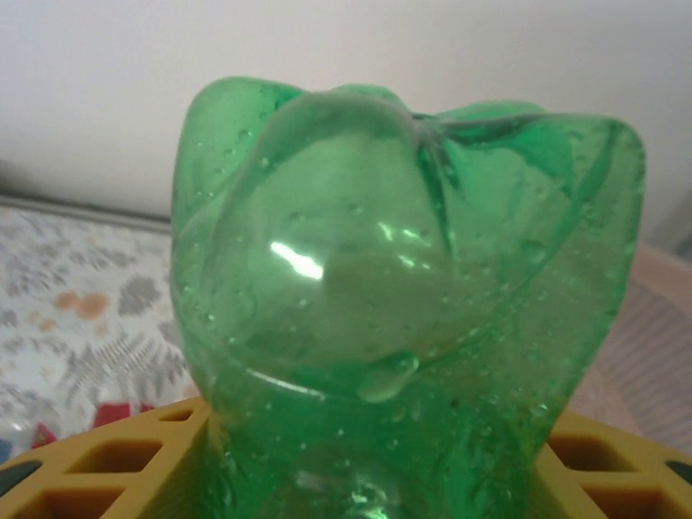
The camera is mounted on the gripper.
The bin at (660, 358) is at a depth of 21.7 cm.
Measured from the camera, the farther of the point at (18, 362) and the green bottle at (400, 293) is the point at (18, 362).
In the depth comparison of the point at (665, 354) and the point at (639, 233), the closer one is the point at (665, 354).
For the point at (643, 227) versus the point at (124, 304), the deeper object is the point at (124, 304).
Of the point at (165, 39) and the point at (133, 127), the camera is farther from the point at (133, 127).
